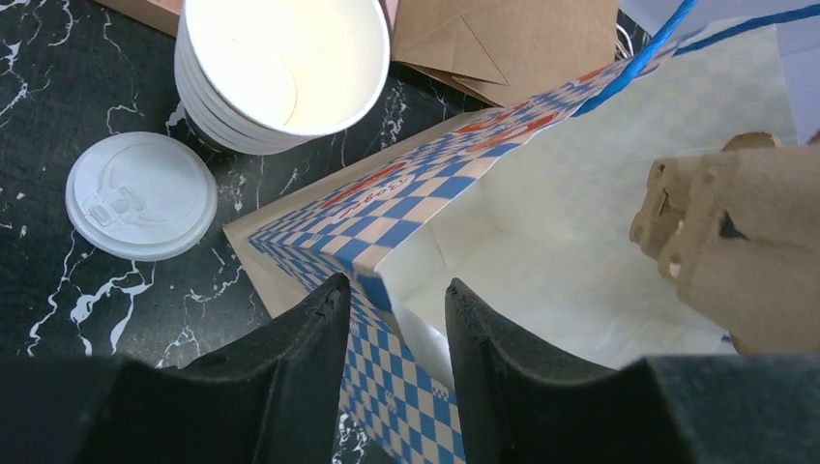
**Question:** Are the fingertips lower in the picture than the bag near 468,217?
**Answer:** yes

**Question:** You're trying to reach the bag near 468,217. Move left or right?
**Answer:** right

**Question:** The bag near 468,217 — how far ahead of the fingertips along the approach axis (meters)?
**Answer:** 0.209 m

